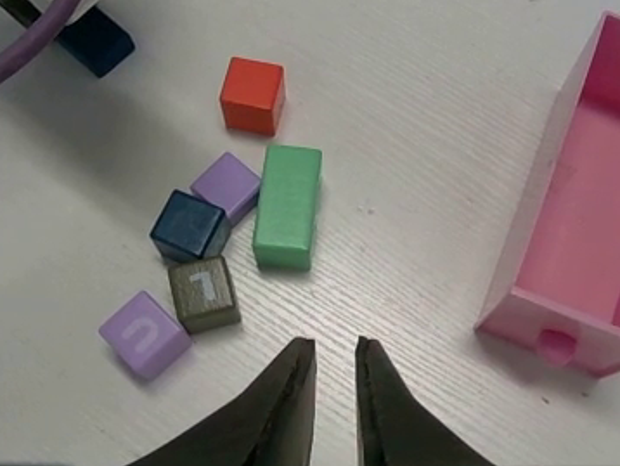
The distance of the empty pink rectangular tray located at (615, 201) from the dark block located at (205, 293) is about 9.4 in.
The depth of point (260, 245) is 13.7 in.
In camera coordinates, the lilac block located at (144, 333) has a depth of 13.0 in.
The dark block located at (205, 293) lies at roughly 13.3 in from the camera.
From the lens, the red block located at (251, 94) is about 14.9 in away.
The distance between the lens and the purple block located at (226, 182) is 14.7 in.
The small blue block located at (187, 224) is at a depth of 13.9 in.
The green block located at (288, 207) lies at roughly 13.9 in from the camera.
